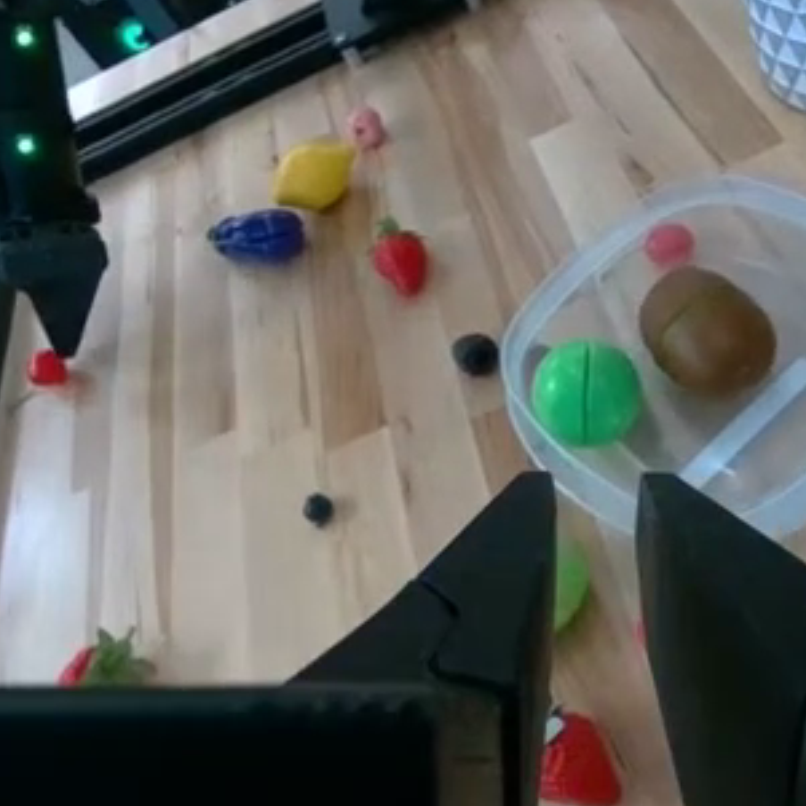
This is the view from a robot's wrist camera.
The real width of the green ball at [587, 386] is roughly 4.8 cm.
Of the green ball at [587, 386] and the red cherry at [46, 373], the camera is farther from the red cherry.
